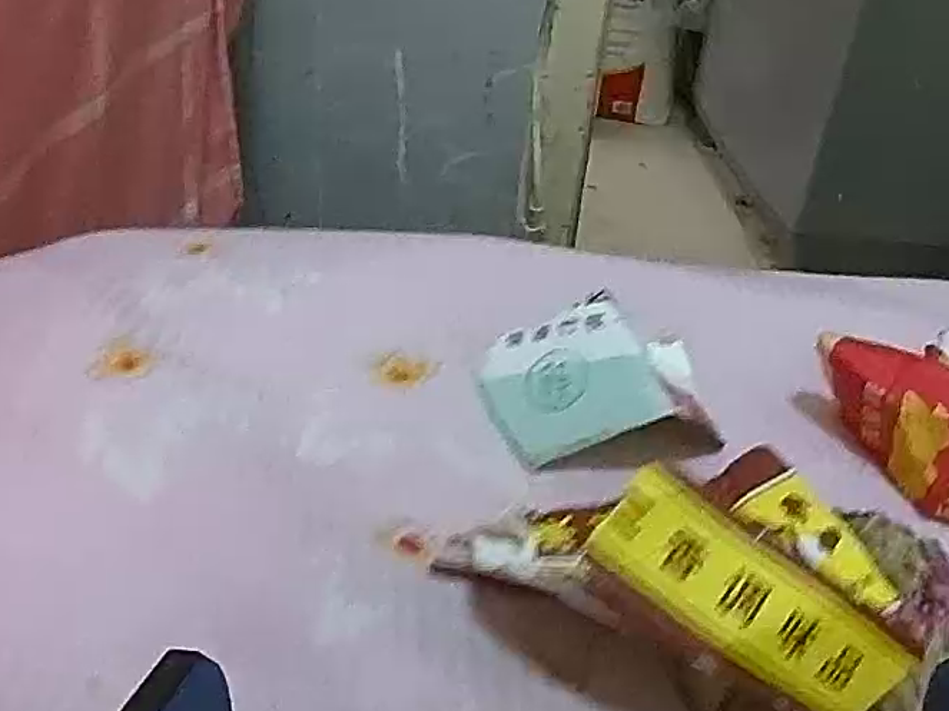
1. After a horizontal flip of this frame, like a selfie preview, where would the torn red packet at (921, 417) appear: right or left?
left
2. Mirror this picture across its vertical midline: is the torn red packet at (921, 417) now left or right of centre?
left
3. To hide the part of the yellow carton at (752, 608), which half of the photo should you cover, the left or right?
right
